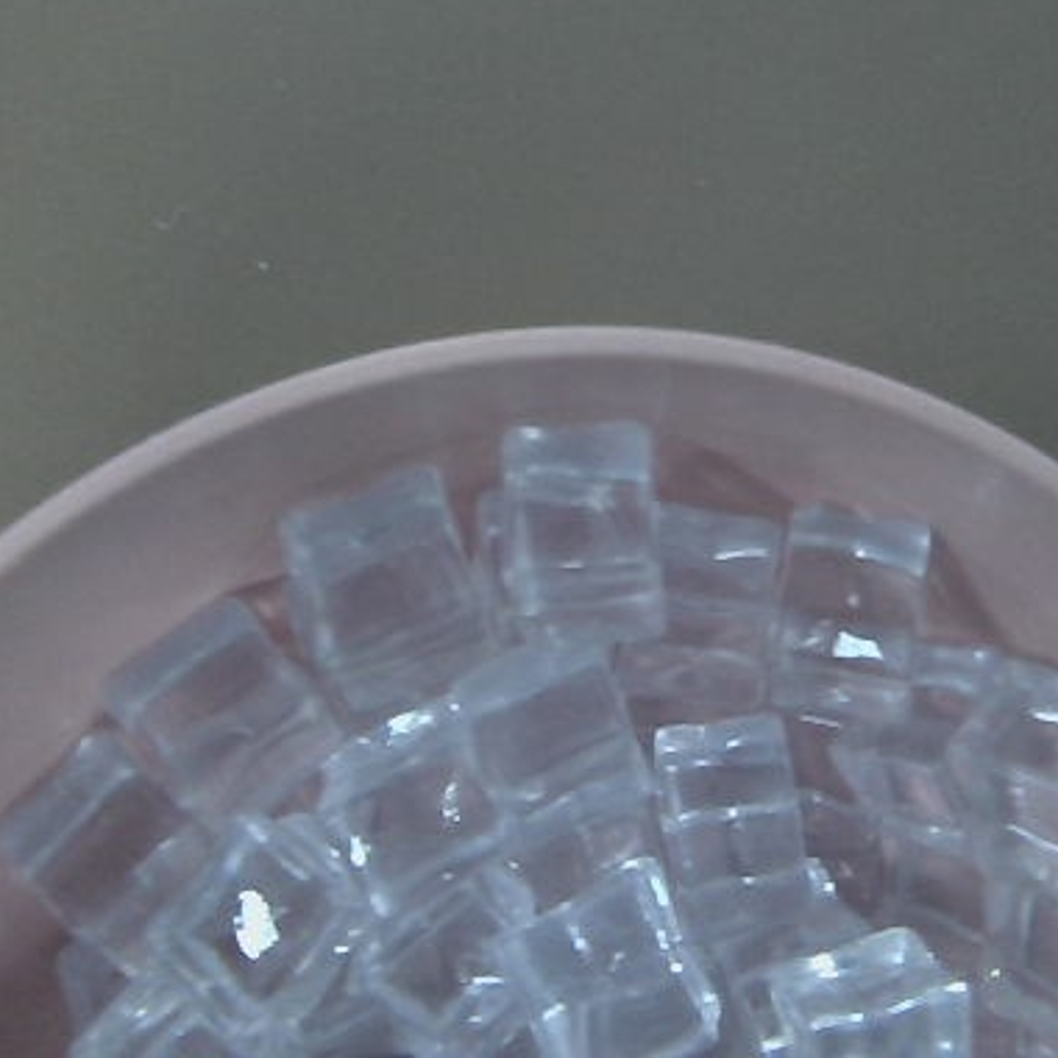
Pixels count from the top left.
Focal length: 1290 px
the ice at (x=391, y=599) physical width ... 1.0 inches
